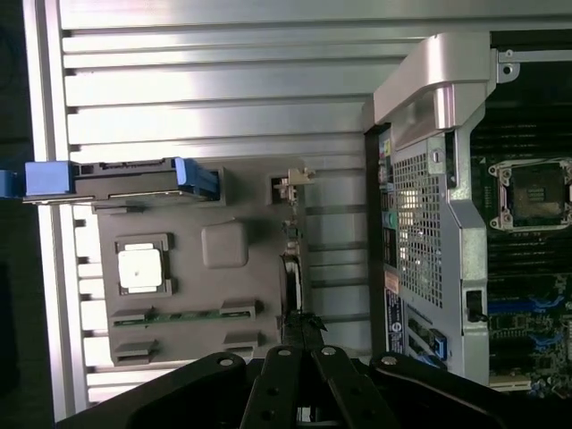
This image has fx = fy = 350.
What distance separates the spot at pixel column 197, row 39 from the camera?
370 mm
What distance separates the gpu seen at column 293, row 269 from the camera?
300 mm
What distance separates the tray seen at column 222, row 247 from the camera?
232 mm
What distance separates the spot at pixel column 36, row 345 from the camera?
1276 mm
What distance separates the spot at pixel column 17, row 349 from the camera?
1277 mm
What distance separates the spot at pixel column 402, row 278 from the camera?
317 mm
